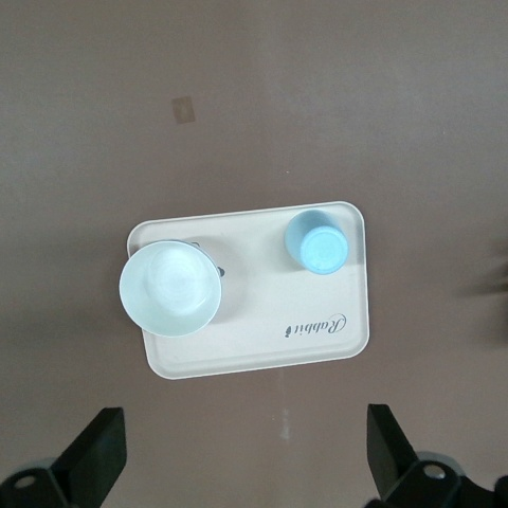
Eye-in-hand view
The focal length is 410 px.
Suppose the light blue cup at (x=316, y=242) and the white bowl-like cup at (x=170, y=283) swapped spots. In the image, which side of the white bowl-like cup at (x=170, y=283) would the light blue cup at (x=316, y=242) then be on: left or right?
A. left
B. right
A.
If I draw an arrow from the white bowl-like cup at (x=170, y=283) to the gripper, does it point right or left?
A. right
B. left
A.
